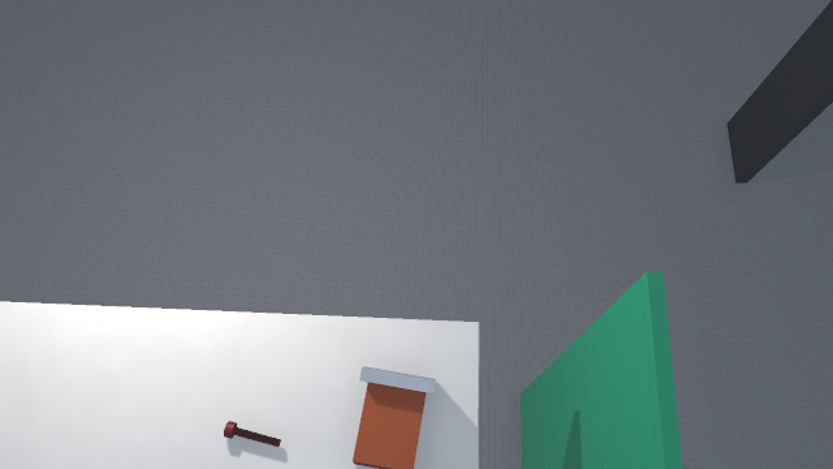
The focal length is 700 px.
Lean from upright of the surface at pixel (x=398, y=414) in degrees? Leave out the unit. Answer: 90
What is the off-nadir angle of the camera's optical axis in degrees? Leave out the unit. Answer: 22
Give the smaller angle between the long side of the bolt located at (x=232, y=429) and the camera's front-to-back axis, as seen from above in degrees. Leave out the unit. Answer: 80
